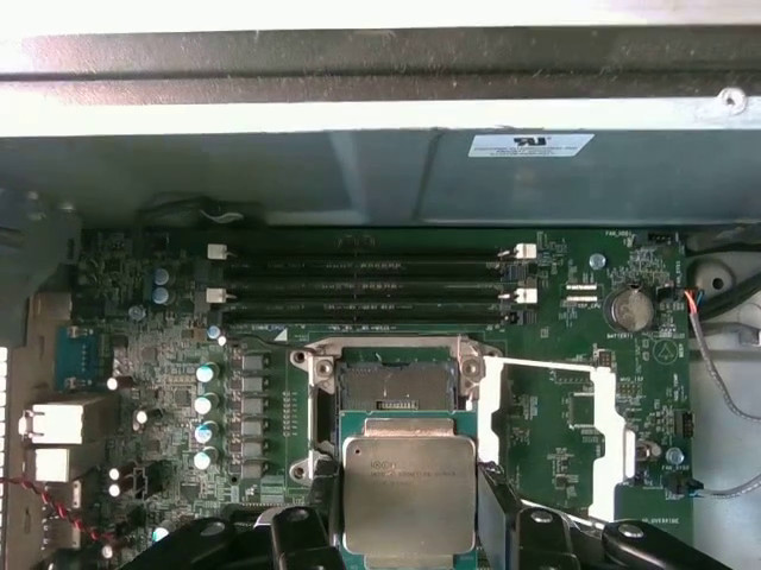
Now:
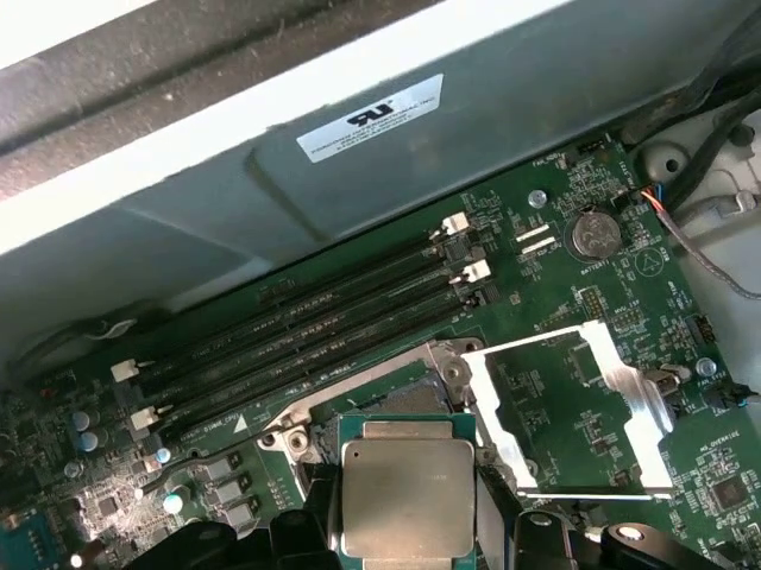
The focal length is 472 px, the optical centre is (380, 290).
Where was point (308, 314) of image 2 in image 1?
[375, 272]
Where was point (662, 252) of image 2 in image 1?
[680, 348]
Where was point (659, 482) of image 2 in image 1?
[603, 516]
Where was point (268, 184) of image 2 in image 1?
[430, 157]
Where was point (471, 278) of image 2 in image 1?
[519, 299]
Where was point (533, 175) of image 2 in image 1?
[602, 241]
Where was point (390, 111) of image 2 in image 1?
[544, 144]
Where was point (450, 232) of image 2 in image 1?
[518, 256]
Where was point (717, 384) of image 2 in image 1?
[678, 474]
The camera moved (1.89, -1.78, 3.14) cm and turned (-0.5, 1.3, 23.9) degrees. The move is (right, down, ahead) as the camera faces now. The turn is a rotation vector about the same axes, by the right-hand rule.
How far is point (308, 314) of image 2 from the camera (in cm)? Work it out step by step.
In image 1: (375, 272)
Lens distortion: small
With the camera's turn undone = (375, 272) rotated by (0.5, -1.3, -23.9) degrees = (357, 274)
Shift in x = 357 - 308 = 49 px
Pixels from centre = 357 - 380 = -23 px
Depth = (focal length * move right - pixels from centre * move ahead) / shift = (472 * 1.89 - (-23) * 3.14) / 49 = (892.08 - (-72.22)) / 49 = 964.3 / 49 = 19.7 cm
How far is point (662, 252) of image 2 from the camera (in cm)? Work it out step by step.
In image 1: (680, 348)
Lens distortion: small
With the camera's turn undone = (680, 348) rotated by (0.5, -1.3, -23.9) degrees = (662, 221)
Shift in y = 221 - 252 = -31 px
Pixels from centre = 221 - 290 = -69 px
Depth = (focal length * move down - pixels from centre * move ahead) / shift = (472 * (-1.78) - (-69) * 3.14) / (-31) = (-840.16 - (-216.66)) / (-31) = -623.5 / (-31) = 20.1 cm
